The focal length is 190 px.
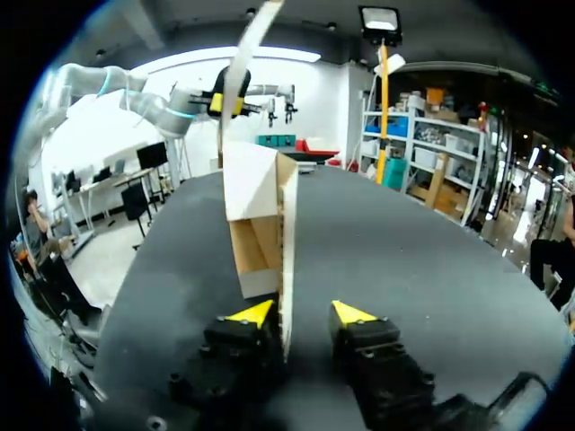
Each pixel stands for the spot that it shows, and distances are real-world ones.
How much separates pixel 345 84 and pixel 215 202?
12.203 ft

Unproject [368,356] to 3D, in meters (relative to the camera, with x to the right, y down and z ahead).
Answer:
(0.028, 0.051, 0.060)

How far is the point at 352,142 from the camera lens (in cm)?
326.7

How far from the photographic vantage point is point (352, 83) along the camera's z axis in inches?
104.50

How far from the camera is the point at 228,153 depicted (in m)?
0.109

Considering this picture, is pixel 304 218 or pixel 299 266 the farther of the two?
pixel 304 218

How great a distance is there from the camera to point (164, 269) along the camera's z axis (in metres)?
0.204

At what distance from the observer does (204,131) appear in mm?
2377

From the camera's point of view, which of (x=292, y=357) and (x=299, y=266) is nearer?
(x=292, y=357)

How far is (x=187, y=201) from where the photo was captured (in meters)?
0.427

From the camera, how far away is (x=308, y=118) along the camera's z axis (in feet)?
9.850

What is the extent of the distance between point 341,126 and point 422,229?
3.554 m

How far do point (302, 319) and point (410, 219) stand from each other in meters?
0.339

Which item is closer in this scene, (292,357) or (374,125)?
(292,357)

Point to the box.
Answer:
(255,216)

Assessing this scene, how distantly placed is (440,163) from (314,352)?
2.518 metres

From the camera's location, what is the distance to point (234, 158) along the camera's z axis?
111 mm

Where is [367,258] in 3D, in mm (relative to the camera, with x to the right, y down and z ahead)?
(92, 38, 248)
